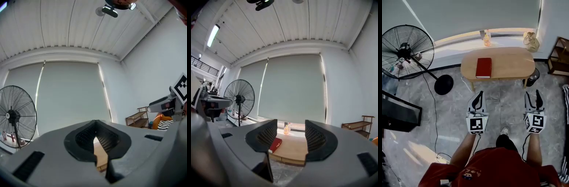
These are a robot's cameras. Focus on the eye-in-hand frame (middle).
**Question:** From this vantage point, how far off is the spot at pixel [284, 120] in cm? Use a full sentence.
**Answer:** The range from the camera to the spot at pixel [284, 120] is 123 centimetres.

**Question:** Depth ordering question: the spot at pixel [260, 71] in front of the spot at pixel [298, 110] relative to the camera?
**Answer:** No.

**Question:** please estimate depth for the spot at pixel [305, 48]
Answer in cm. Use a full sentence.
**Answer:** The spot at pixel [305, 48] appears at a camera distance of 125 centimetres.

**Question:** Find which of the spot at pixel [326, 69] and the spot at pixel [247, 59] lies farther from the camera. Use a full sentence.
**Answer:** Comparing the spot at pixel [326, 69] with the spot at pixel [247, 59], the object at greater depth is the spot at pixel [247, 59].

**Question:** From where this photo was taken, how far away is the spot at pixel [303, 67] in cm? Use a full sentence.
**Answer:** In this image, the depth of the spot at pixel [303, 67] is roughly 135 centimetres.

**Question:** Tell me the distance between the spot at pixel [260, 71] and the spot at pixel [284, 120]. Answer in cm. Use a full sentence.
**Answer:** The real-world distance between the spot at pixel [260, 71] and the spot at pixel [284, 120] is approximately 176 centimetres.

